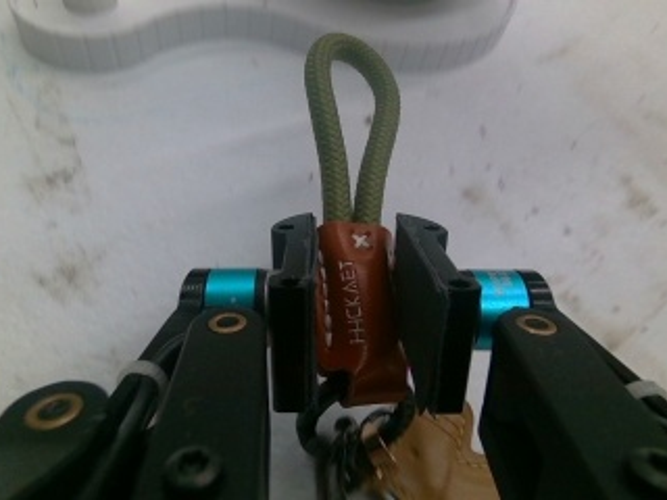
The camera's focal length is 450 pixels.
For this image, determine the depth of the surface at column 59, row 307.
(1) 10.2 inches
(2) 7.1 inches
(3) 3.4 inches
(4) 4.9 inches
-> 4
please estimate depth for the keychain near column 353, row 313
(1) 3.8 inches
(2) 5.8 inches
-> 1
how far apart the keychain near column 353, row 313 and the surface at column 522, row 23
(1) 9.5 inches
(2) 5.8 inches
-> 1
